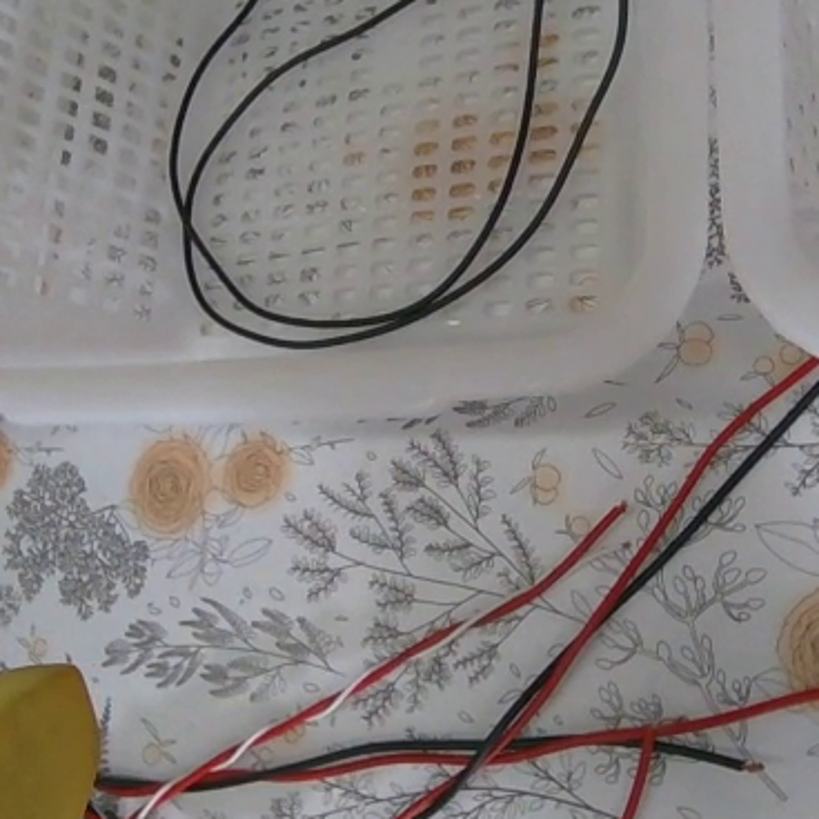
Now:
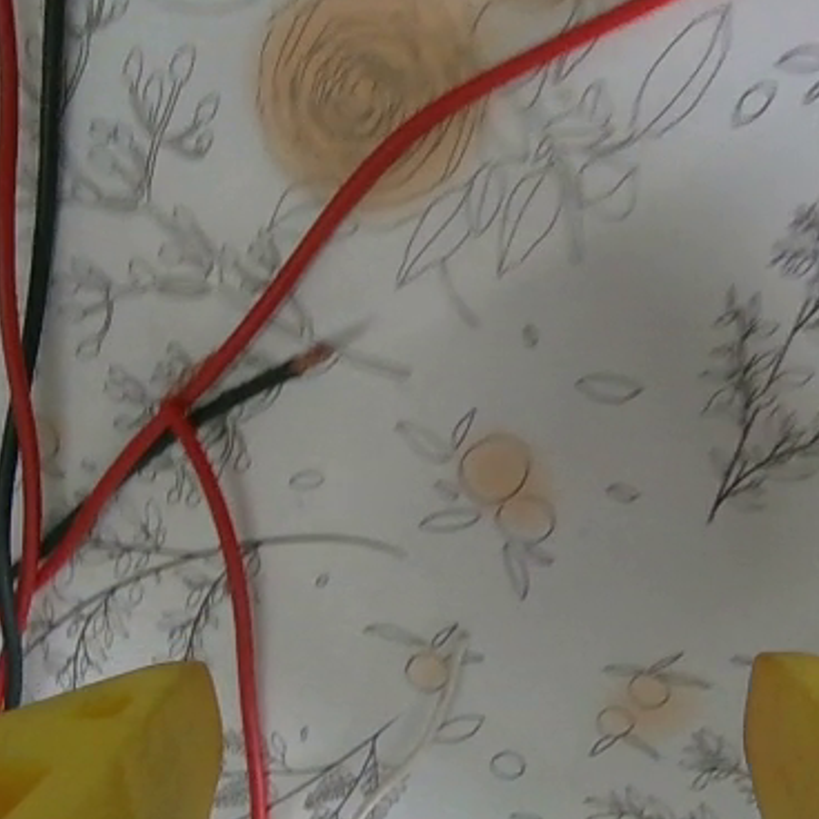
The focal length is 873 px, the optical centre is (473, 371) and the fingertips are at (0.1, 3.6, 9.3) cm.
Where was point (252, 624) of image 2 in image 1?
out of view
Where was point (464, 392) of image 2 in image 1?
out of view
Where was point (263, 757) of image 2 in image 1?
out of view
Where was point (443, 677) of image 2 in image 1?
out of view
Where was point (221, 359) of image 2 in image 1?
[687, 726]
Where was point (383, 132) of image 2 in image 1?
out of view
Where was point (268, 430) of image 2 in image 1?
[682, 773]
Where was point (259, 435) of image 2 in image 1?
[675, 772]
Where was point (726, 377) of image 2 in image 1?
out of view
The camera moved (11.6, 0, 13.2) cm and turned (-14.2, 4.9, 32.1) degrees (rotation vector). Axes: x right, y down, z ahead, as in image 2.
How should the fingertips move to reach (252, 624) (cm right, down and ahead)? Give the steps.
Same point in image 1: out of view, so can't triangulate
Depth by eye ≈ 16.8 cm
Right of the camera = (x - centre x) × depth / focal length = (252 - 473) × 16.8 / 873 = -4.3 cm
Down from the camera = (y - centre y) × depth / focal length = (624 - 371) × 16.8 / 873 = 4.9 cm
Offset = (right, down, depth) - fingertips = (-4.3, 4.9, 16.8) - (0.1, 3.6, 9.3) = (-4.4, 1.3, 7.5) cm
Between the fingers? no
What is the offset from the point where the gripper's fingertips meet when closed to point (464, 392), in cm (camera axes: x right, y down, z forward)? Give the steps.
Same point in image 1: out of view, so can't triangulate
Depth by eye ≈ 14.6 cm
Right of the camera = (x - centre x) × depth / focal length = (464 - 473) × 14.6 / 873 = -0.2 cm
Down from the camera = (y - centre y) × depth / focal length = (392 - 371) × 14.6 / 873 = 0.4 cm
Offset = (right, down, depth) - fingertips = (-0.2, 0.4, 14.6) - (0.1, 3.6, 9.3) = (-0.3, -3.2, 5.3) cm
Between the fingers? no
